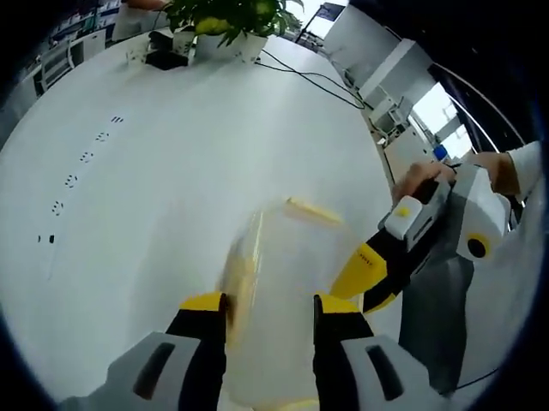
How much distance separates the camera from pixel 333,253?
241 mm
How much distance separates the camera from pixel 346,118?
478 mm
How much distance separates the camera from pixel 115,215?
147 mm
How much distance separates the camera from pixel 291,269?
207 mm
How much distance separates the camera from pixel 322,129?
375 mm
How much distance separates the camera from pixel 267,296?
182 mm
